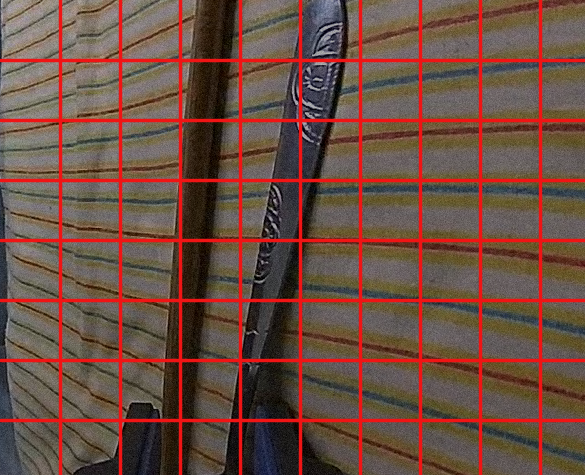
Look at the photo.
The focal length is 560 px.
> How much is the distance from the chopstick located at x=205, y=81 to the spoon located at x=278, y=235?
4.1 cm
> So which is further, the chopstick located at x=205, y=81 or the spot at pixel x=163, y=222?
the spot at pixel x=163, y=222
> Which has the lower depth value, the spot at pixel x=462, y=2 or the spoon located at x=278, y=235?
the spot at pixel x=462, y=2
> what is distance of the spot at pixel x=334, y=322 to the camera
10.3 cm
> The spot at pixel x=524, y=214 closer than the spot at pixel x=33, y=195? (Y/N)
Y
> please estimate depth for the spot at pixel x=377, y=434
9.6 cm
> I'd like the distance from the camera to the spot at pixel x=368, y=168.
9.7 cm
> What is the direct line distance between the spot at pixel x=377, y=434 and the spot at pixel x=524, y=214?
4.7 cm
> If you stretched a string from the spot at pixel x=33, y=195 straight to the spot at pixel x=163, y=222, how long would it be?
9.7 cm
